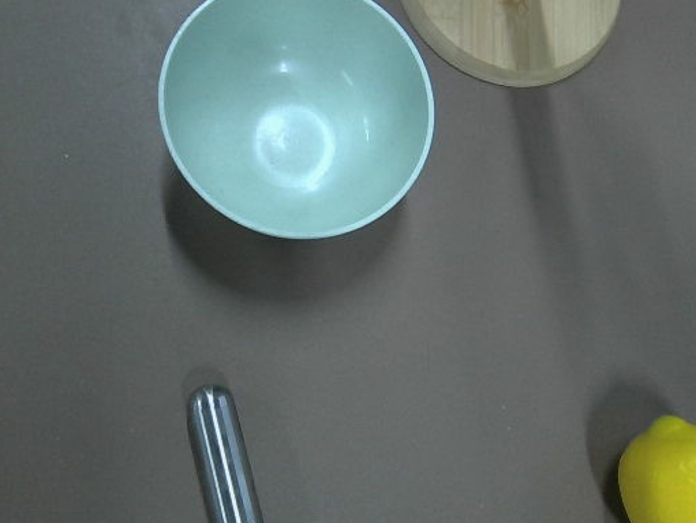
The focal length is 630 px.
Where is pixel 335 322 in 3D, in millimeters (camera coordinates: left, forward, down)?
(7, 348, 34)

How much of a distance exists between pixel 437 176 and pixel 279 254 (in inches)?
4.14

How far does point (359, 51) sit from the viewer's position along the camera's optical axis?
340mm

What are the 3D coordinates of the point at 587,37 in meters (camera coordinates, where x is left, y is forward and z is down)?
(-0.148, 0.399, -0.138)

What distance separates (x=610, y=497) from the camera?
0.36m

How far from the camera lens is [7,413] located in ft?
1.01

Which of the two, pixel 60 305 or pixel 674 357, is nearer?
pixel 60 305

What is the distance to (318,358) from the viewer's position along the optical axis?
0.34m

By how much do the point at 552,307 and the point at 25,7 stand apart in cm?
34.3

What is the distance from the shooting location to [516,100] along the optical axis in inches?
15.49

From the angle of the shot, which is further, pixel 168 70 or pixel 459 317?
pixel 459 317

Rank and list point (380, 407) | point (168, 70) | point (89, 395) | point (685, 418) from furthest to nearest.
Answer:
point (685, 418) → point (380, 407) → point (89, 395) → point (168, 70)

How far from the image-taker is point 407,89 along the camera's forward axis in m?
0.33

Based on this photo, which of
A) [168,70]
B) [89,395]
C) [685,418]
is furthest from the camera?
[685,418]

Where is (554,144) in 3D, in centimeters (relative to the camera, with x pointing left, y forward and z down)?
(-12.6, 39.3, -7.2)

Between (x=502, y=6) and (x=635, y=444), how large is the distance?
0.871 ft

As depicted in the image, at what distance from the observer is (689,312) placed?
39.2 centimetres

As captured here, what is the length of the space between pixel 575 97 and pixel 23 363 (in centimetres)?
35.4

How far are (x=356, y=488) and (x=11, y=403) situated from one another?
7.18 inches

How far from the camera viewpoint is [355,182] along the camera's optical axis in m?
0.34

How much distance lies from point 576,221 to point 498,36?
12.2 centimetres

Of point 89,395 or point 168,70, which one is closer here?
point 168,70

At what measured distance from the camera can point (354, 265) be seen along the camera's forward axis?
35.6cm
